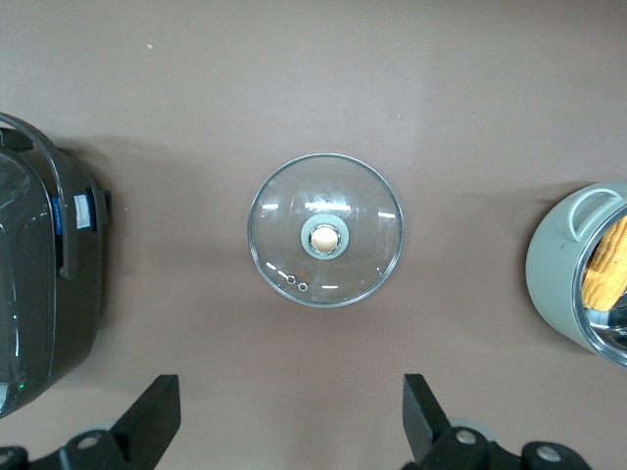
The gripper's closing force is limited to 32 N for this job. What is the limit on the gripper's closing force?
The closing force is limited to 32 N.
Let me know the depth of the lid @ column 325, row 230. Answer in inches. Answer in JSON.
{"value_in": 20.9}
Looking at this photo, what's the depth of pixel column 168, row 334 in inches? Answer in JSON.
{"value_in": 24.5}
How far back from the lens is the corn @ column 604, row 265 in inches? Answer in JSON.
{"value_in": 19.6}
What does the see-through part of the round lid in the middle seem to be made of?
Clear glass
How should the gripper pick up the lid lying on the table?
Grip it by the knob at its center and lift it straight up gently.
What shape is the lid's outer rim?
The rim is a circle.
